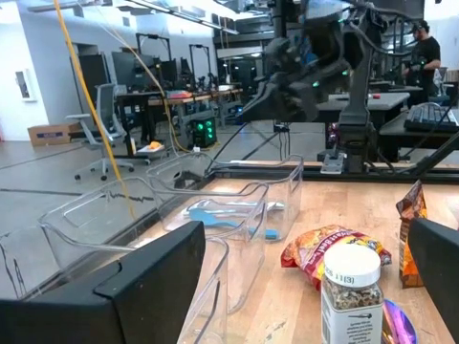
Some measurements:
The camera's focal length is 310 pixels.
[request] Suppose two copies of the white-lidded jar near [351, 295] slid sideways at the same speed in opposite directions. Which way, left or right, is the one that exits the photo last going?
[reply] left
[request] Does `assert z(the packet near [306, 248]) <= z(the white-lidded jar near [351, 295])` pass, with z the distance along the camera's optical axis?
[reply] no
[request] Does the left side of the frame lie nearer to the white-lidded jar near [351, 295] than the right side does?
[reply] no
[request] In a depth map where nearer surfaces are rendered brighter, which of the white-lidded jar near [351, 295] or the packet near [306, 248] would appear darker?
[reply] the packet
